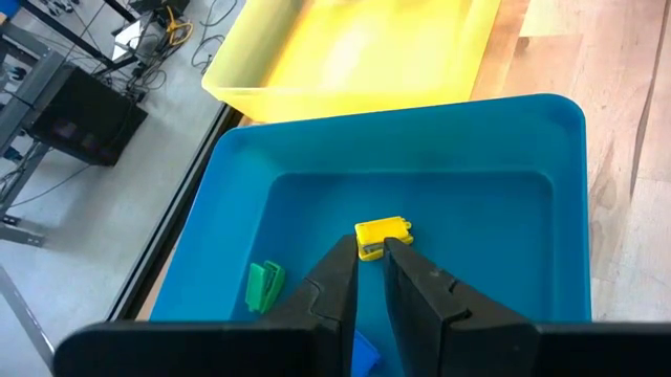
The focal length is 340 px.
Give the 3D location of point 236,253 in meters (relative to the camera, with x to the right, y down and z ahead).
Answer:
(-0.090, 0.054, 0.300)

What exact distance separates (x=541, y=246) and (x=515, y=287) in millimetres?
29

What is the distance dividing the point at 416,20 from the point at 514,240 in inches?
8.94

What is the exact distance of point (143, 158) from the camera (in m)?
2.361

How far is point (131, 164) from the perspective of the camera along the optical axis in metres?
2.387

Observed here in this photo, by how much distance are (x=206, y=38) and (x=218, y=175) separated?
116.43 inches

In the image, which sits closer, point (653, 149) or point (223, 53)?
point (653, 149)

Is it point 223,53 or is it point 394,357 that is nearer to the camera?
point 394,357

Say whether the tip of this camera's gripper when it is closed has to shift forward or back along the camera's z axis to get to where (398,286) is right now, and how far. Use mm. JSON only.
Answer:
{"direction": "back", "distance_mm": 25}

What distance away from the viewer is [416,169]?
257 millimetres

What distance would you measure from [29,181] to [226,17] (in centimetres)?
229.5

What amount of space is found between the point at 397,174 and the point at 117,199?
8.273 feet

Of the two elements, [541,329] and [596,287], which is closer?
[541,329]

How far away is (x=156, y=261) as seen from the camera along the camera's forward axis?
360mm

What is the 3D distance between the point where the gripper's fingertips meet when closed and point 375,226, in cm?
12.6

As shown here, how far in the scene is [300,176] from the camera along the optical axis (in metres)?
0.314

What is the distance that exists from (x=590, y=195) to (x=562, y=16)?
14.6 cm

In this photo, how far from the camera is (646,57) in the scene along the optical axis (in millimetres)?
215

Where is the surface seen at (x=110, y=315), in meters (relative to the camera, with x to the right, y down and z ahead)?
(-0.233, 0.127, 0.345)

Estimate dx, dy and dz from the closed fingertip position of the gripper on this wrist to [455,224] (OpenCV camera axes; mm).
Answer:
(69, 3, 119)

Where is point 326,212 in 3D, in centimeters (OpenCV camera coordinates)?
(-1.0, 1.6, 28.2)

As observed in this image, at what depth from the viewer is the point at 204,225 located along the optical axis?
27.8cm

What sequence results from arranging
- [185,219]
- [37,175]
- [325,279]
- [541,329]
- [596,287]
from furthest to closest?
[37,175]
[185,219]
[596,287]
[325,279]
[541,329]

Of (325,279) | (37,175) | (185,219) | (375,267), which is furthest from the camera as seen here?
(37,175)

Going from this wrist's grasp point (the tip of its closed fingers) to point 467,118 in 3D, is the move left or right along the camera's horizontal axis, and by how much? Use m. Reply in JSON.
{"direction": "right", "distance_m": 0.066}

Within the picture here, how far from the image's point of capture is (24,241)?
8.353 feet

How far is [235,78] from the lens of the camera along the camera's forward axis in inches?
15.04
